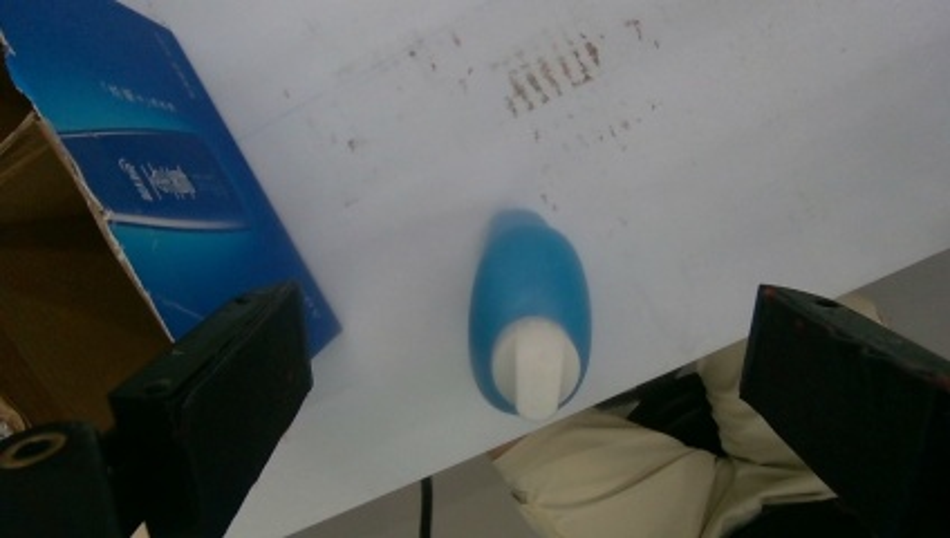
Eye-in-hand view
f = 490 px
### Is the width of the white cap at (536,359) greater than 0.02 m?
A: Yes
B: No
A: Yes

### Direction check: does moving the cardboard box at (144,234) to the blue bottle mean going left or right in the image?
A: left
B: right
B: right

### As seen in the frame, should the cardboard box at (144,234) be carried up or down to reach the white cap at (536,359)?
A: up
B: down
B: down

